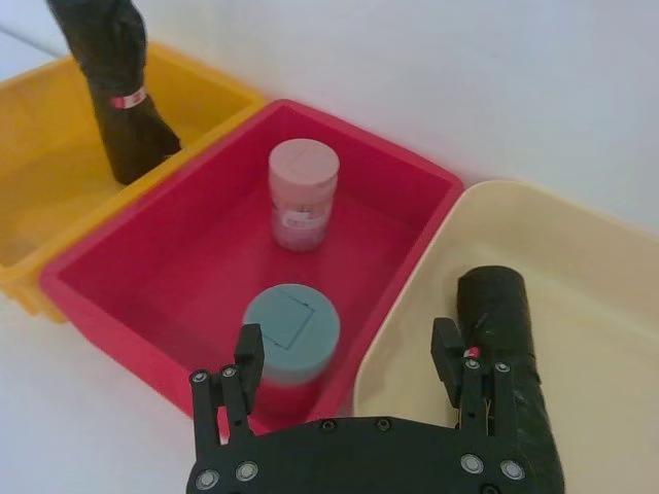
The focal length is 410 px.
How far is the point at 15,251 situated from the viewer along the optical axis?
0.311 m

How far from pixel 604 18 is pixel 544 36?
3.1cm

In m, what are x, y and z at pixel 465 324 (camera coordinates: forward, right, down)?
(0.287, 0.096, 0.055)

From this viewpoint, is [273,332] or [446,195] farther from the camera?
[446,195]

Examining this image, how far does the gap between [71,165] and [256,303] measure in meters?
0.272

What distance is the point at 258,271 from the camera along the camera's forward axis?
32.3cm

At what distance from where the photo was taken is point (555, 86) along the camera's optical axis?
0.263 metres

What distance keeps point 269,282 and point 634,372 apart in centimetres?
29.2

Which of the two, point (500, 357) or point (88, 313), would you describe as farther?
point (500, 357)

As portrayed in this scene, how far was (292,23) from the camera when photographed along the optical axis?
1.072 ft

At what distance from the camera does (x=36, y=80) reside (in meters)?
0.337

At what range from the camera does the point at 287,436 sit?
0.368ft

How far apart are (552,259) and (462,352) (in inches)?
8.86

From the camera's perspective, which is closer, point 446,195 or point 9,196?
point 446,195

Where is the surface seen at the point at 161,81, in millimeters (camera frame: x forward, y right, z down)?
(393, -166, -162)

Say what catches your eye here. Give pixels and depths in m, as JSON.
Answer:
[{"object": "garbage bag", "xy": [497, 308], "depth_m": 0.280}, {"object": "blue-lidded jar", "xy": [292, 323], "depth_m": 0.207}]

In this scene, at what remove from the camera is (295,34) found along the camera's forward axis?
33.2 cm

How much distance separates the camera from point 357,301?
12.52 inches
